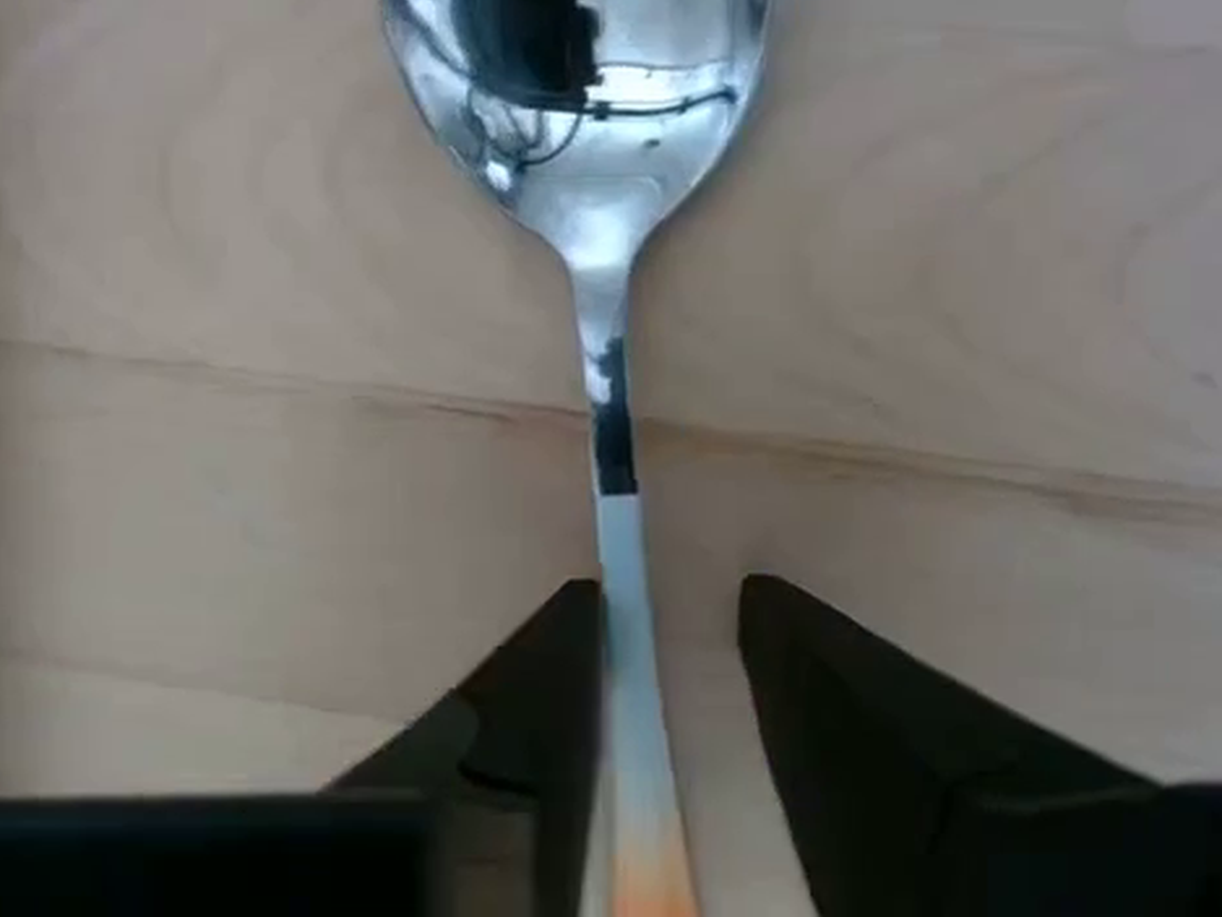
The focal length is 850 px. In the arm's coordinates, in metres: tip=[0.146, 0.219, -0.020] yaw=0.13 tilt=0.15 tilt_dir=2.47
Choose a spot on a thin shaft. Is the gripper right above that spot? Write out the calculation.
Thin shaft: pixel (616, 540)
Going straight down, the gripper lands at: (665, 603)
Gap right in the picture ≈ -0.006 m
Gap up in the picture ≈ 0.012 m
Picture right, in the arm's axes = (cos(yaw), sin(yaw)) = (cos(0.13), sin(0.13)) = (0.992, 0.130)
Picture up, in the arm's axes = (-sin(yaw), cos(yaw)) = (-0.130, 0.992)
Move = gap right × picture right + gap up × picture up = -0.006 × (0.992, 0.130) + 0.012 × (-0.130, 0.992) = (-0.008, 0.011) m
Target = tip + move = (0.146, 0.219) + (-0.008, 0.011) = (0.138, 0.230) m
Distance to move = √((-0.008)² + 0.011²) = 0.014 m
Lined up (within 0.02 m)? 0.014 < 0.02, so yes
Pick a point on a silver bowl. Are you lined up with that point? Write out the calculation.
Silver bowl: pixel (579, 74)
Going straight down, the gripper lands at: (665, 603)
Gap right in the picture ≈ -0.009 m
Gap up in the picture ≈ 0.061 m
Picture right, in the arm's axes = (cos(yaw), sin(yaw)) = (cos(0.13), sin(0.13)) = (0.992, 0.130)
Picture up, in the arm's axes = (-sin(yaw), cos(yaw)) = (-0.130, 0.992)
Move = gap right × picture right + gap up × picture up = -0.009 × (0.992, 0.130) + 0.061 × (-0.130, 0.992) = (-0.017, 0.059) m
Target = tip + move = (0.146, 0.219) + (-0.017, 0.059) = (0.129, 0.278) m
Distance to move = √((-0.017)² + 0.059²) = 0.061 m
Lined up (within 0.02 m)? 0.061 ≥ 0.02, so no
